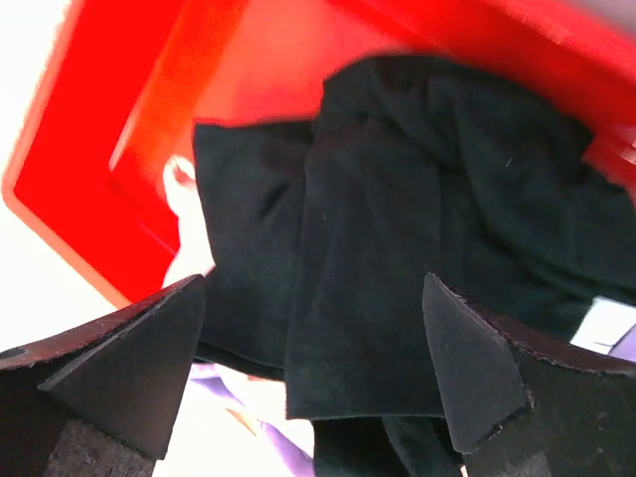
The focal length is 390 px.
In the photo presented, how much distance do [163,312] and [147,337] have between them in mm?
11

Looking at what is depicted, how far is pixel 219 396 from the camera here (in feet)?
0.81

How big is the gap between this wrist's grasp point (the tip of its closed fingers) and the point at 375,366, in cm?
4.7

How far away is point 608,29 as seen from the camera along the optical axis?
0.16 meters

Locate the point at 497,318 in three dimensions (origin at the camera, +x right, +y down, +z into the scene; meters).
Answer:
(0.044, 0.021, 0.101)

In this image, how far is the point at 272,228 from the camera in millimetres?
197

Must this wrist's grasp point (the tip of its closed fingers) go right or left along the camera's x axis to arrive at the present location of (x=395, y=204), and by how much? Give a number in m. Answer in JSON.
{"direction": "right", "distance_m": 0.039}

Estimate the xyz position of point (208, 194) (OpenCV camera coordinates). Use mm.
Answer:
(-72, -26, 239)

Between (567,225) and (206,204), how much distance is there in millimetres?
194

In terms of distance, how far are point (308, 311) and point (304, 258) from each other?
0.03 m

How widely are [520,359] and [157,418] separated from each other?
95mm

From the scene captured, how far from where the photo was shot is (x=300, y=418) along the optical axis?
0.16m

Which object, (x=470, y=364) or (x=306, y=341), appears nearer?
(x=470, y=364)

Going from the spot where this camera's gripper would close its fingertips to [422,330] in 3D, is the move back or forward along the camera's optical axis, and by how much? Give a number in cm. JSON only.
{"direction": "forward", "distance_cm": 2.2}

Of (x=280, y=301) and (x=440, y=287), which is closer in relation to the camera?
(x=440, y=287)

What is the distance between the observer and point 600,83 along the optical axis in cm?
18.7

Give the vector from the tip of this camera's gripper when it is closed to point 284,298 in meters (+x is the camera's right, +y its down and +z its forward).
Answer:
(-0.014, 0.011, 0.036)

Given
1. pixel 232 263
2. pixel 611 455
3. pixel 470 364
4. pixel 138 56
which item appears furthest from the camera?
pixel 138 56

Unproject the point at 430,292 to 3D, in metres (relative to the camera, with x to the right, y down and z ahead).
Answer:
(0.037, 0.020, 0.138)

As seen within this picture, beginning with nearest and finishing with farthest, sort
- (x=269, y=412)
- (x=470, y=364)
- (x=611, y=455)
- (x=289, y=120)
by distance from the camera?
(x=611, y=455), (x=470, y=364), (x=269, y=412), (x=289, y=120)

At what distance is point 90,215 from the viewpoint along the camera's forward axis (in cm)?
32.0

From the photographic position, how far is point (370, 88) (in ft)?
0.75

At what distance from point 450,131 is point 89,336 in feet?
0.59

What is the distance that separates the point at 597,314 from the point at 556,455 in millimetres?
168

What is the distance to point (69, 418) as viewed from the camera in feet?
0.23

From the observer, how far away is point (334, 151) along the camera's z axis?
8.04 inches

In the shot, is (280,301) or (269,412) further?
(269,412)
